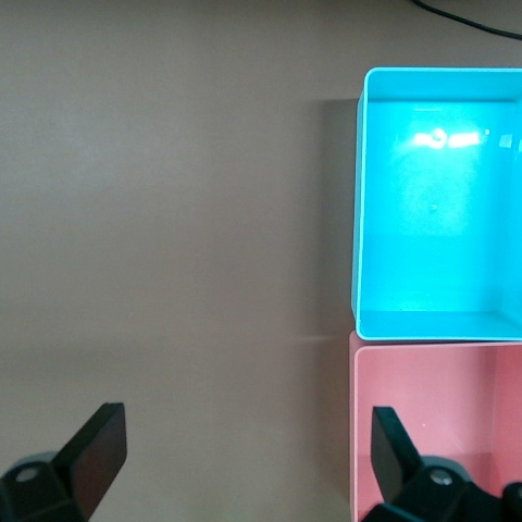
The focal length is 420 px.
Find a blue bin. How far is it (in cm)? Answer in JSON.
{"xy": [464, 147], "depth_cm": 58.4}
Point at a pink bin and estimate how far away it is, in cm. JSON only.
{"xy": [467, 401], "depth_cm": 63.3}
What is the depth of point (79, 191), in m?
0.597
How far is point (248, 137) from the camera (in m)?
0.584
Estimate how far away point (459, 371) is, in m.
0.627
